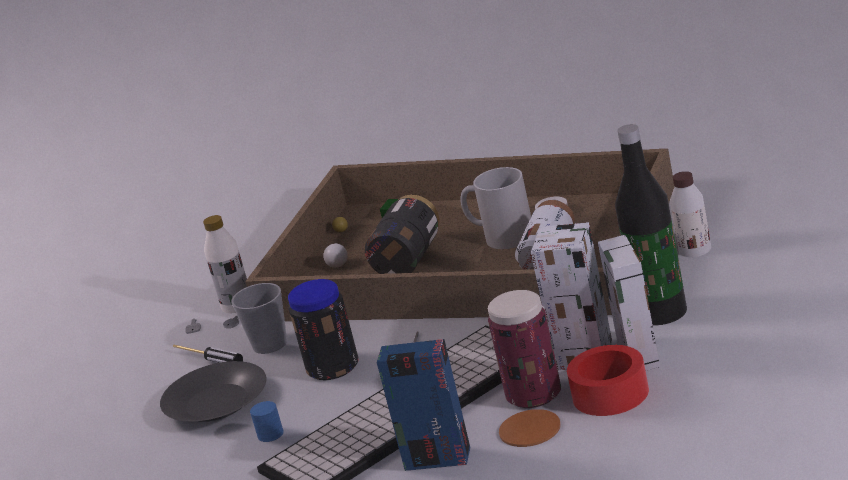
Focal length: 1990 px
What's the depth of the bottle at x=649, y=230 in this frame (m)? A rough figure will do.
2.8 m
I'm checking: the cup at x=262, y=316 further than 1.2 m from the camera? True or false?
true
Give the depth of the jar at x=402, y=235 relative to the camera. Answer in m. A rough figure will do.
3.2 m
